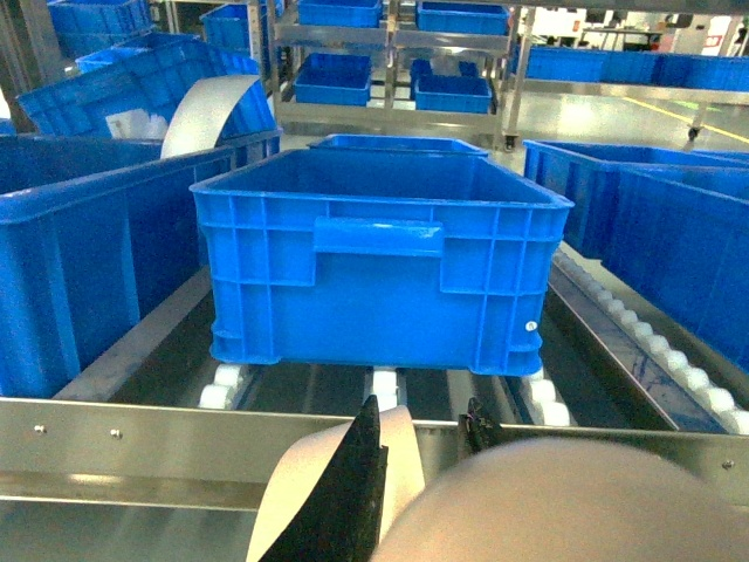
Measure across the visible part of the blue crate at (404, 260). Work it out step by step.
True size ≈ 29.1 cm
Endpoints: (208, 252), (549, 267)
Size in pixels = √((549 - 208)² + (267 - 252)²) = 341 px
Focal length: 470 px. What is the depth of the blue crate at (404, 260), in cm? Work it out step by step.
Distance from the camera = focal length × true size / size in pixels = 470 × 29.1 / 341 = 40.1 cm
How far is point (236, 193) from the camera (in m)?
0.373
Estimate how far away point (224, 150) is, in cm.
69.2
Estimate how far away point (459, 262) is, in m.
0.393
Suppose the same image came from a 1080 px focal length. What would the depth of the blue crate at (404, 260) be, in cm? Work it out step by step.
Distance from the camera = focal length × true size / size in pixels = 1080 × 29.1 / 341 = 92.2 cm
